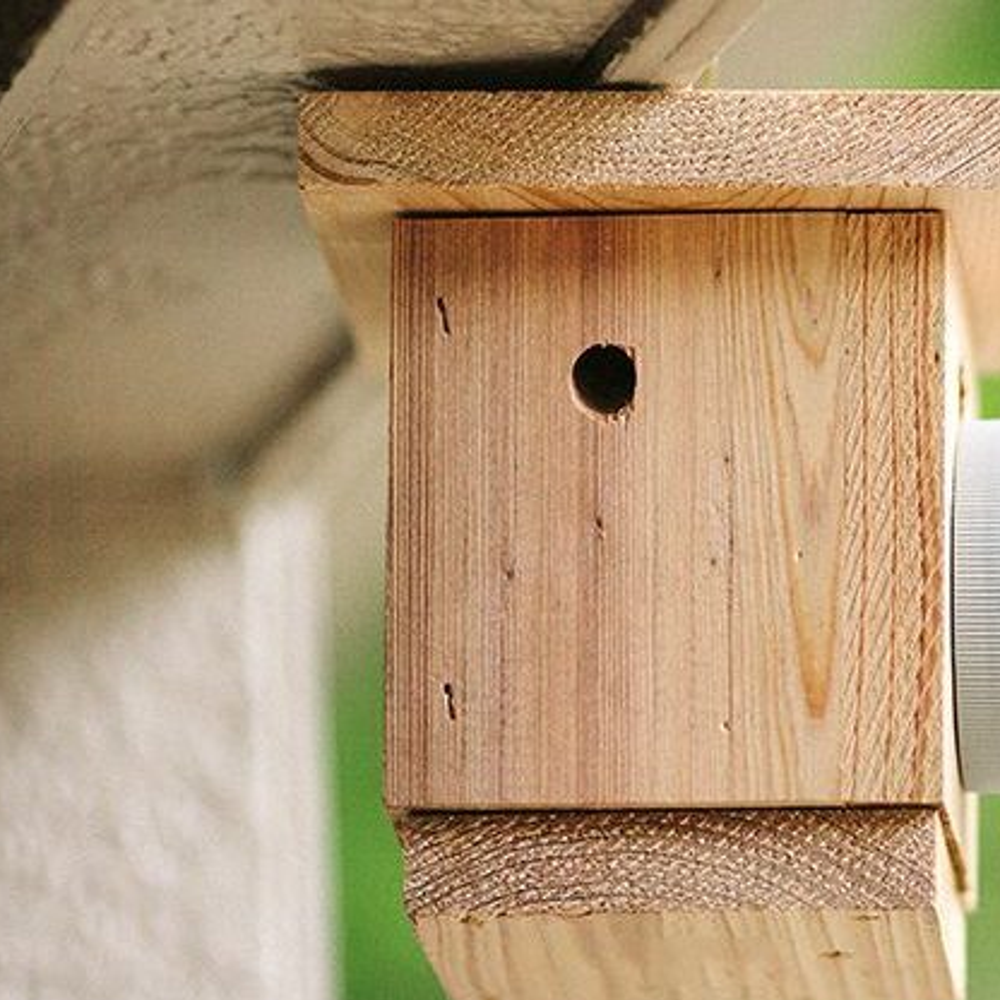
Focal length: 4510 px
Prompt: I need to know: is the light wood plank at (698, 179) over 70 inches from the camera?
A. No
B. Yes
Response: A

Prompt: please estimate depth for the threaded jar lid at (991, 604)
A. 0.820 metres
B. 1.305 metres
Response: A

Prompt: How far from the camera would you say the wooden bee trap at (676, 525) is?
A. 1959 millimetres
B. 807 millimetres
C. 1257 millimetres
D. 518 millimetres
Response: B

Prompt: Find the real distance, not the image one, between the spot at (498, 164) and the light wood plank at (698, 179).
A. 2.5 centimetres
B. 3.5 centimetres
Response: B

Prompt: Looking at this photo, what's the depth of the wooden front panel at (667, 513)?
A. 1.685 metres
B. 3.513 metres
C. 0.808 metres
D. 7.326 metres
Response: C

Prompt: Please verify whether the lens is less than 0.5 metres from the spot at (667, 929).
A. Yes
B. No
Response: B

